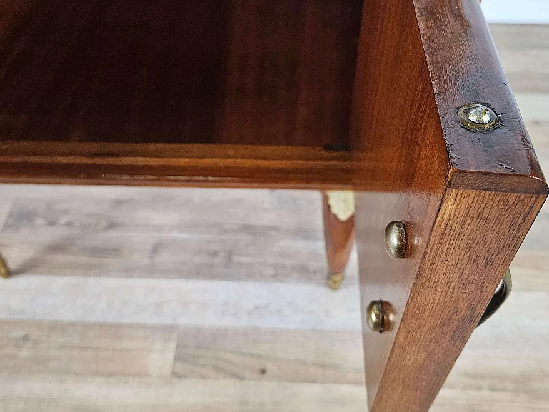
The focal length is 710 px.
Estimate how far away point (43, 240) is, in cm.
91.2
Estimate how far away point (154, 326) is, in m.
0.82
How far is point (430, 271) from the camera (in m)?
0.41
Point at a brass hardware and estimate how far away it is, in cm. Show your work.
Position in the image: (498, 297)
Endpoints: (478, 326), (512, 274)
Apparent span = √((512 - 478)² + (326 - 274)²) = 62 px
Physical span ≈ 4.1 cm
Depth = focal length × physical span / apparent span = 710 × 4.1 / 62 = 47.0 cm
